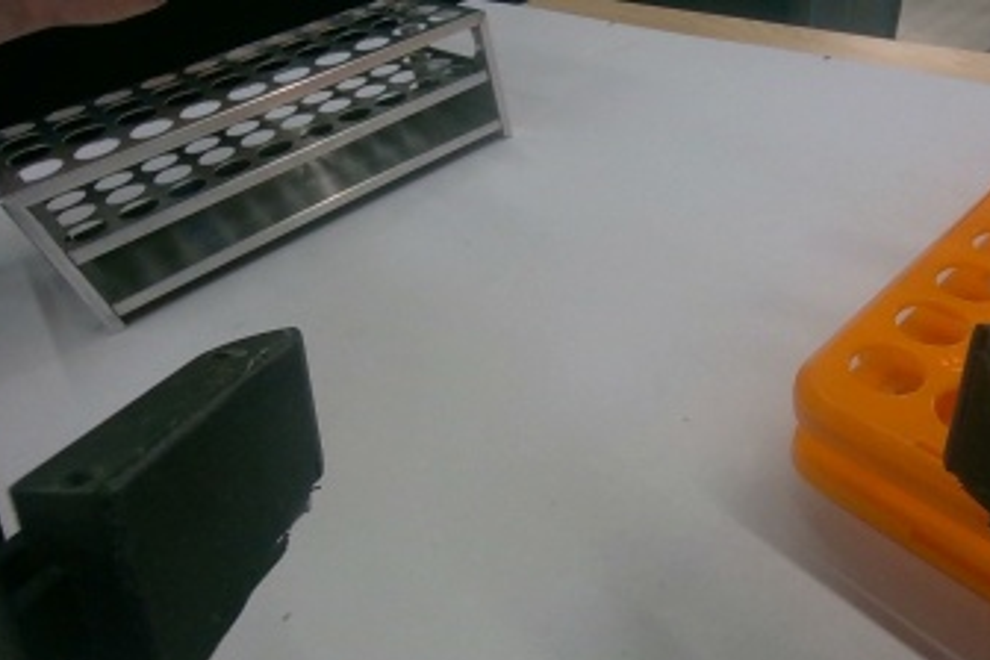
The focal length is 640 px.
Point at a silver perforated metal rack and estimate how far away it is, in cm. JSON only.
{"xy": [163, 175], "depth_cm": 31.5}
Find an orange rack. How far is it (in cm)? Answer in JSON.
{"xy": [879, 378], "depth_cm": 16.2}
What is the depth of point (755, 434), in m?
0.210
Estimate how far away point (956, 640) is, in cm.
15.7
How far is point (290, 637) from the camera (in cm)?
18.1
